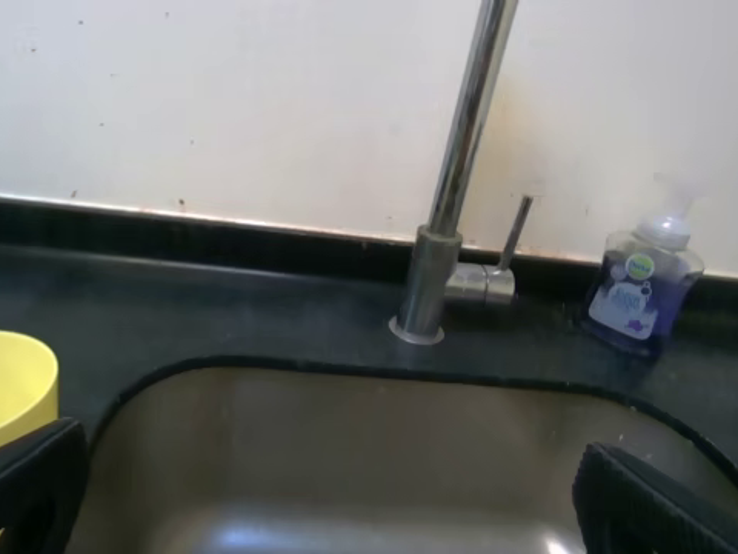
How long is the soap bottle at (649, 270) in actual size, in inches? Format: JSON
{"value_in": 5.0}
